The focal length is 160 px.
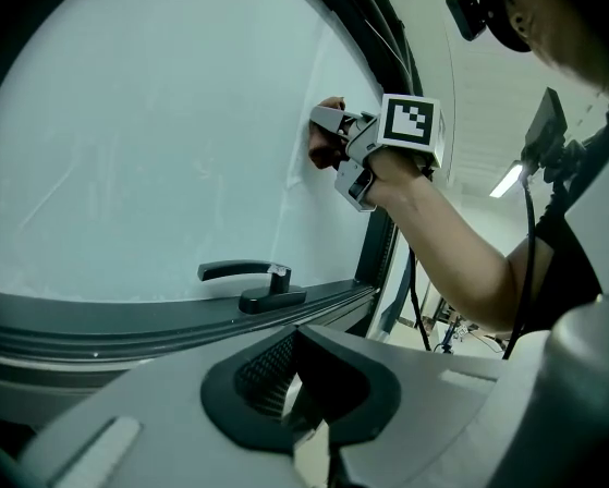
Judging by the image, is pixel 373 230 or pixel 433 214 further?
pixel 373 230

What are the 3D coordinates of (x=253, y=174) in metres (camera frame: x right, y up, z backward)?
(-0.069, 0.095, -0.208)

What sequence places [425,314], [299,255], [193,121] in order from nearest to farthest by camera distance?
[193,121]
[299,255]
[425,314]

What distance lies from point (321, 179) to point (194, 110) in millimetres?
244

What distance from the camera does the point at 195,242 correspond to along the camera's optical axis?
17.0 cm

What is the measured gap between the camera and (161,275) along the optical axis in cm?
14.5

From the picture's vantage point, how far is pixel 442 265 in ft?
0.584

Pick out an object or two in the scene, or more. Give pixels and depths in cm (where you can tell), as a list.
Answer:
- dark window handle (235, 268)
- glass (144, 156)
- cloth (324, 144): 23.3 cm

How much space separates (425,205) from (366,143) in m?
0.105

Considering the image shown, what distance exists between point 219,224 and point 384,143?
0.717 feet

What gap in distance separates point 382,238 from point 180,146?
566mm

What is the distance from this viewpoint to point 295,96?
0.734ft

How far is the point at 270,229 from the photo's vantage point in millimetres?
251

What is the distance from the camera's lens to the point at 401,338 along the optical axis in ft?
6.907

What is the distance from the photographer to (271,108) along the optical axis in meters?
0.200

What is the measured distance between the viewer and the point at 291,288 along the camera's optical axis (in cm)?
26.0

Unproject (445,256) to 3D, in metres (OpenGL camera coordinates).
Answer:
(0.179, -0.015, -0.174)
